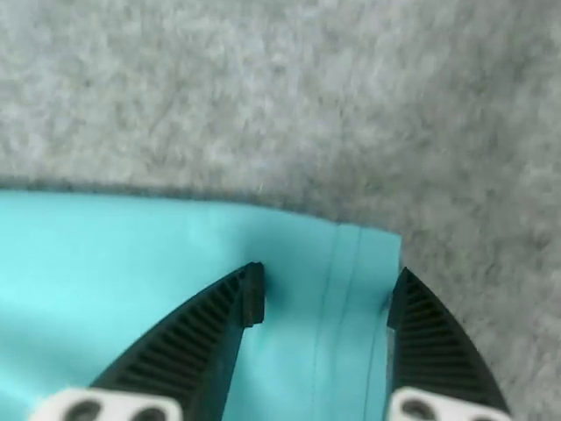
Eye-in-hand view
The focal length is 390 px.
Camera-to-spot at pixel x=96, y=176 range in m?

0.119 m

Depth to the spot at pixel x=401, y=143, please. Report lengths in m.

0.122 m

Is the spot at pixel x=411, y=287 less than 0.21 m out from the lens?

yes

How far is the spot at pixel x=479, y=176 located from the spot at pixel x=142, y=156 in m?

0.104 m

